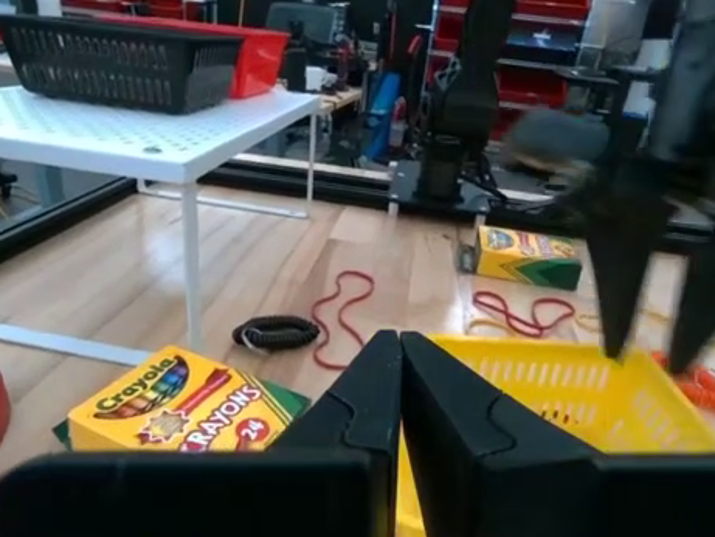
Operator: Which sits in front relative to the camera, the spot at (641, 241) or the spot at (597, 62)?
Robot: The spot at (641, 241).
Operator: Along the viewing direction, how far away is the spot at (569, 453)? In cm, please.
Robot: Approx. 5.8cm.
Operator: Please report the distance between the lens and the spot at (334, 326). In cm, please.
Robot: Approx. 38.3cm.
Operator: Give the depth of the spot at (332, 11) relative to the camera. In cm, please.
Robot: Approx. 250.7cm.
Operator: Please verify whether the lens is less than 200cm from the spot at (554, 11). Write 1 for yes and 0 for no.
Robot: 0
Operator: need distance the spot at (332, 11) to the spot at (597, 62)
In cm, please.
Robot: Approx. 211.9cm.
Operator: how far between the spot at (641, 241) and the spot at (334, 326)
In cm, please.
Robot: Approx. 22.2cm.
